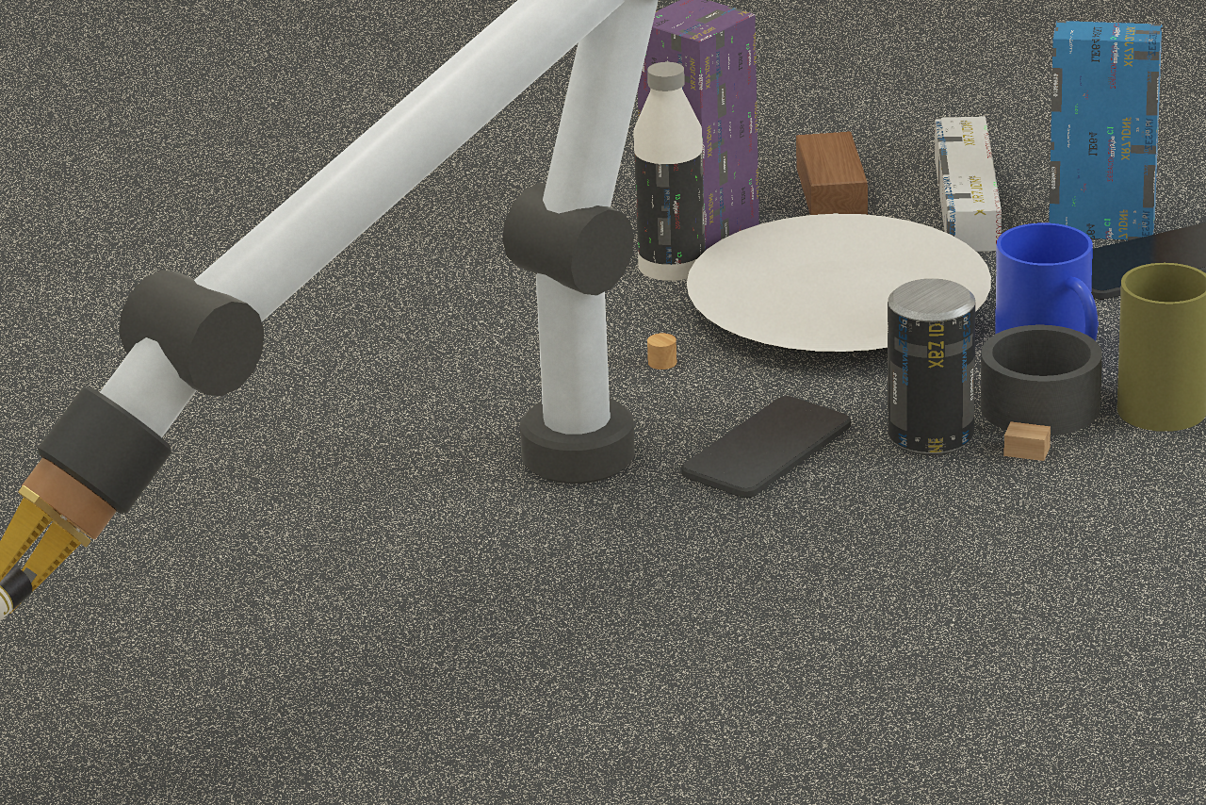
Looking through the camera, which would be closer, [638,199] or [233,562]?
[233,562]

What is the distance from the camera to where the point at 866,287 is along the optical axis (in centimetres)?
311.6

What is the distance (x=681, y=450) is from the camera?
114.01 inches

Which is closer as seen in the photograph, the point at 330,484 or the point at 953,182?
the point at 330,484

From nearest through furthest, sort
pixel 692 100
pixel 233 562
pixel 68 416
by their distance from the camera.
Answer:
1. pixel 68 416
2. pixel 233 562
3. pixel 692 100

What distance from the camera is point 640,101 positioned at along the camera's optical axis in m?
3.167

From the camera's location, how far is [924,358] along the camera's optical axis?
2.830 m

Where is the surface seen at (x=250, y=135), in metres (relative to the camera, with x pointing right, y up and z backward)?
(-0.322, 0.244, -3.438)

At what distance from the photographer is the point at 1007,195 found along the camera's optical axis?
326.8 centimetres

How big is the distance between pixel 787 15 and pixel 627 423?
0.878 metres

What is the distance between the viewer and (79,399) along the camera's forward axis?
249.8 centimetres

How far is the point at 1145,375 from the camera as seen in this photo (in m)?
2.875

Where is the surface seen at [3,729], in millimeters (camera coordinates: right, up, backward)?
(-412, -225, -2589)

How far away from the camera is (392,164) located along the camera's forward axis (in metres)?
2.594

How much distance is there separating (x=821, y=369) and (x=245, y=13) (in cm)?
93.6

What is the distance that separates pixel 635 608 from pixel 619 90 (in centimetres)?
38.0

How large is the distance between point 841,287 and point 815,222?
9.5 centimetres
